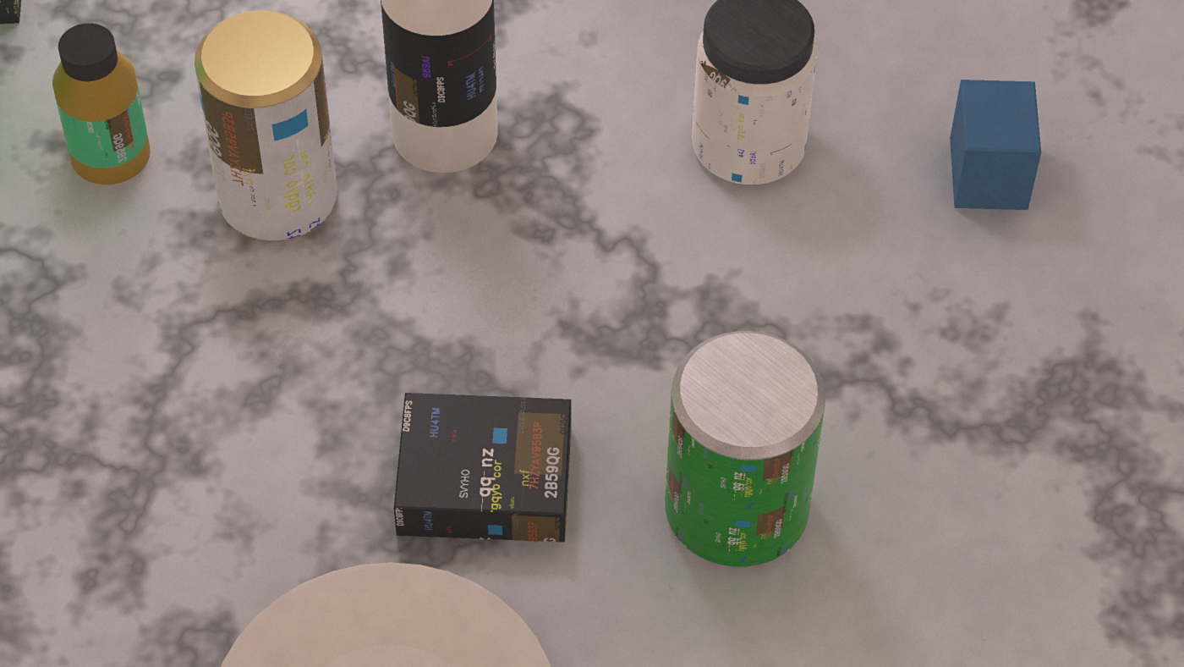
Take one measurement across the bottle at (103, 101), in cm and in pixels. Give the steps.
Real span ≈ 4.3 cm
Endpoints: (59, 112), (138, 94)
Apparent span = √((138 - 59)² + (112 - 94)²) = 81 px
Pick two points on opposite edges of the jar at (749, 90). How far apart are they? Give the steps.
Real span ≈ 6.2 cm
Endpoints: (695, 87), (811, 94)
Apparent span = √((811 - 695)² + (94 - 87)²) = 116 px
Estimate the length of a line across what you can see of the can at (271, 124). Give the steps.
Real span ≈ 6.5 cm
Endpoints: (206, 136), (328, 115)
Apparent span = √((328 - 206)² + (136 - 115)²) = 124 px
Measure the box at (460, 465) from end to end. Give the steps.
Real span ≈ 8.6 cm
Endpoints: (398, 463), (568, 470)
Apparent span = √((568 - 398)² + (470 - 463)²) = 170 px
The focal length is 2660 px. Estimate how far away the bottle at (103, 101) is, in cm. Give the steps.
Depth = focal length × real span / apparent span = 2660 × 4.3 / 81 = 141.2 cm
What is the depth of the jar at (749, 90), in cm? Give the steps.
Depth = focal length × real span / apparent span = 2660 × 6.2 / 116 = 142.2 cm
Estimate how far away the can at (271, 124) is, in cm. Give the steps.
Depth = focal length × real span / apparent span = 2660 × 6.5 / 124 = 139.4 cm
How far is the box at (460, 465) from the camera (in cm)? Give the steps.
Depth = focal length × real span / apparent span = 2660 × 8.6 / 170 = 134.6 cm
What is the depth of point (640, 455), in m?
1.383
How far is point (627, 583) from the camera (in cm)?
133.9
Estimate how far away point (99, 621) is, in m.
1.323
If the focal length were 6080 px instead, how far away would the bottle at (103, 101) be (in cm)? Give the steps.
Depth = focal length × real span / apparent span = 6080 × 4.3 / 81 = 322.8 cm
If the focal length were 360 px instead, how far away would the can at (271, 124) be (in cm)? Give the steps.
Depth = focal length × real span / apparent span = 360 × 6.5 / 124 = 18.9 cm
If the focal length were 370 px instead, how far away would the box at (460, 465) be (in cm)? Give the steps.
Depth = focal length × real span / apparent span = 370 × 8.6 / 170 = 18.7 cm
